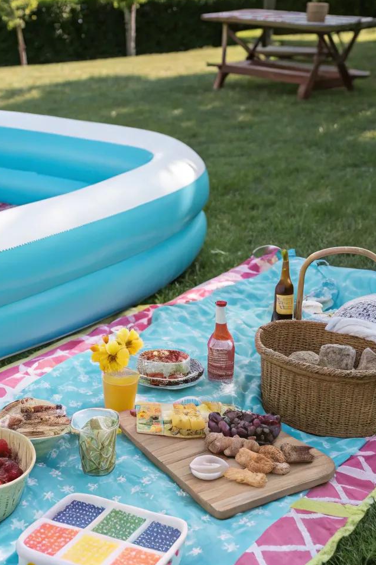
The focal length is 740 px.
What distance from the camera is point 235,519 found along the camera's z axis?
2.05m

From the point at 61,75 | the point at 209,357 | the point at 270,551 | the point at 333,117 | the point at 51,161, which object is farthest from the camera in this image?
the point at 61,75

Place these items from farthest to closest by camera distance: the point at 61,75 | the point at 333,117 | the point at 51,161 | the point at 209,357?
the point at 61,75
the point at 333,117
the point at 51,161
the point at 209,357

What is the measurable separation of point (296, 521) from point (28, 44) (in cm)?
1684

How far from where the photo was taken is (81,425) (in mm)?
2344

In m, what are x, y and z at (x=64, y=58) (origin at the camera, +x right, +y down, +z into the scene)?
(-2.97, -5.40, 17.47)

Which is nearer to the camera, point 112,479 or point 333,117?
point 112,479

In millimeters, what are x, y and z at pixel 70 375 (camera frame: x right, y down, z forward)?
(-448, 352, 2789)

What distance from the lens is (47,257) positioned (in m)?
2.88

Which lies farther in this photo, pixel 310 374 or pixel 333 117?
pixel 333 117

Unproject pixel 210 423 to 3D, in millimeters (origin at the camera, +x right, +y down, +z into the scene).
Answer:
(70, 455, 2397)

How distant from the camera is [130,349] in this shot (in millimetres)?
2512

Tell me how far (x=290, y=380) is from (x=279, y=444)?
0.23m

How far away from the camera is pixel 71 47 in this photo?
17.5 metres

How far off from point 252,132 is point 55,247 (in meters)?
4.24

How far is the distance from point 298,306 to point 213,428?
0.67 m

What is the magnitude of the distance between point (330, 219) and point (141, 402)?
2.32 metres

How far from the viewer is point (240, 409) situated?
2579 mm

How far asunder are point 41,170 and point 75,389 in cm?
229

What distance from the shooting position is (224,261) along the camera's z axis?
3995mm

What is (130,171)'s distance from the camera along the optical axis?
141 inches

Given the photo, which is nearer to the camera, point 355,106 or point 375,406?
point 375,406

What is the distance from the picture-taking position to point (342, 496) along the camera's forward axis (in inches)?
84.8
